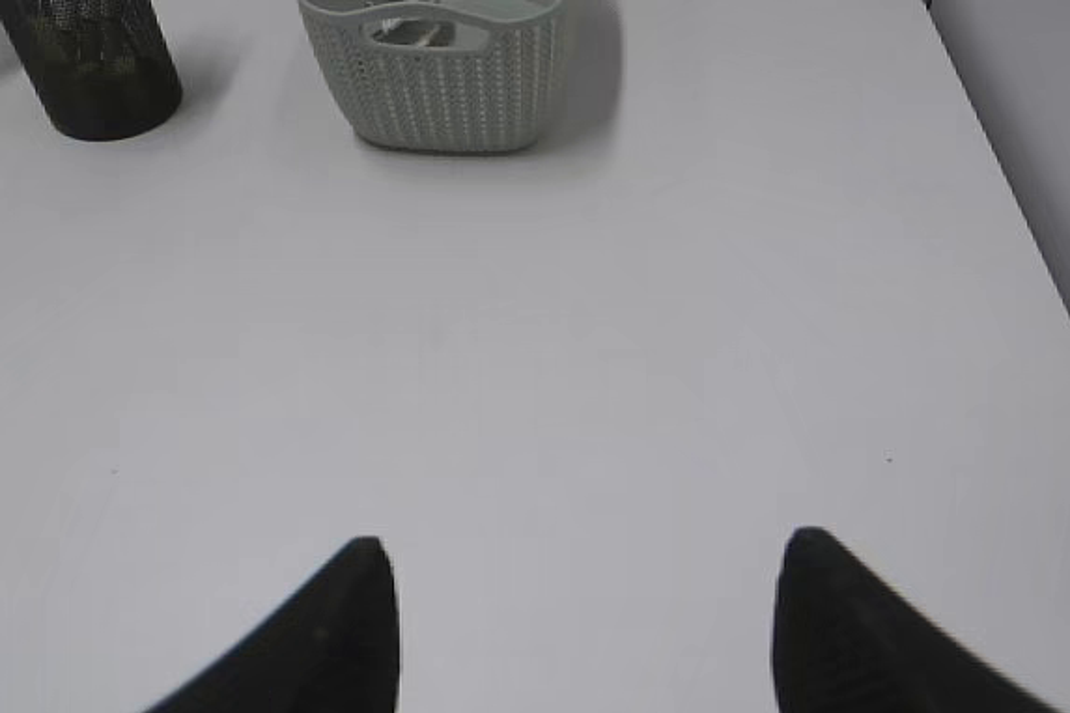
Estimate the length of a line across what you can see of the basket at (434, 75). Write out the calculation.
True size ≈ 12.7 cm
Opposite edges: (323, 76), (563, 76)
Size in pixels = 563 - 323 = 240 px
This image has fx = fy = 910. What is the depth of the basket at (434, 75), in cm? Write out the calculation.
Depth = focal length · true size / size in pixels = 910 · 12.7 / 240 = 48.2 cm
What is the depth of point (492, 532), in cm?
37.6
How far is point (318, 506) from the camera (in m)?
0.38
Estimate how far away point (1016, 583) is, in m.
0.37
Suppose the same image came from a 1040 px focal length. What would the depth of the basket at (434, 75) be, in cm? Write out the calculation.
Depth = focal length · true size / size in pixels = 1040 · 12.7 / 240 = 55.0 cm
